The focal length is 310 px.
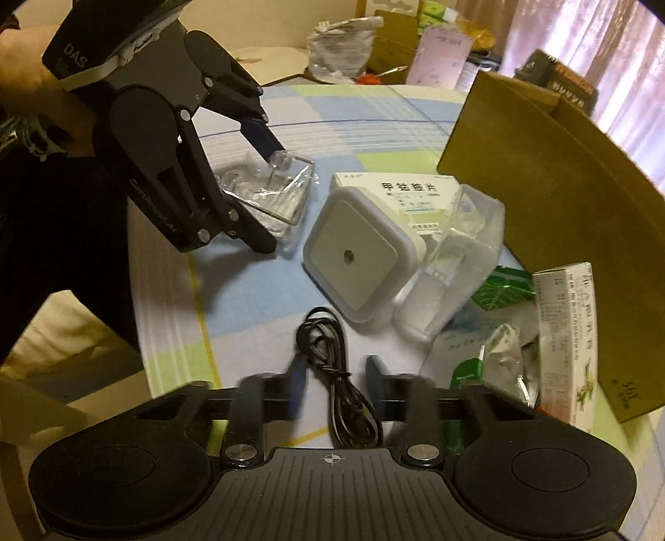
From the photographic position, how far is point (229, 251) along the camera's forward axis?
0.217 meters

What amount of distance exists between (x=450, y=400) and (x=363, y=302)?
3.86 inches

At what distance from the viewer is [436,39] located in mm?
984

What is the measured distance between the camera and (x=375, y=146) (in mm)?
314

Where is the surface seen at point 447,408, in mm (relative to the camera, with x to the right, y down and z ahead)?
(39, 39, 93)

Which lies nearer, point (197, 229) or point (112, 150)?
point (112, 150)

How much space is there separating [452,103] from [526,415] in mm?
558

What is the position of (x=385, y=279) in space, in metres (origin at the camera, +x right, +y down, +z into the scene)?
(0.030, -0.006, 0.169)

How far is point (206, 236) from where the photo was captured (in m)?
0.142

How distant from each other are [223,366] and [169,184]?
0.108 m

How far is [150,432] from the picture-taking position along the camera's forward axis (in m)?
0.064

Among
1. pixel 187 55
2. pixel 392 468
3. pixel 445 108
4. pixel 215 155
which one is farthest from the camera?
pixel 445 108

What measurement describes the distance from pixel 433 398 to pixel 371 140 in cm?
30.2

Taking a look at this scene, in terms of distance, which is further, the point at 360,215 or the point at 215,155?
the point at 215,155

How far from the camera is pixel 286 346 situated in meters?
0.189

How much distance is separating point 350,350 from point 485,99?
10.68 inches

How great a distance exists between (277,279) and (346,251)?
58 millimetres

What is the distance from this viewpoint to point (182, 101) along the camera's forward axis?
12.1 cm

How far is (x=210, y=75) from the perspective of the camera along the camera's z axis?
5.58 inches

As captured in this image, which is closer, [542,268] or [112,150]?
[112,150]

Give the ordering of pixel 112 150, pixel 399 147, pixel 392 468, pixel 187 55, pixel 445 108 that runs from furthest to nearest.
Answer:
pixel 445 108, pixel 399 147, pixel 187 55, pixel 112 150, pixel 392 468

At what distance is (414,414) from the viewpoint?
8.3 cm

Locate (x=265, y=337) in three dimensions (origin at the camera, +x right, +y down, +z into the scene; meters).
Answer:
(-0.041, 0.030, 0.190)
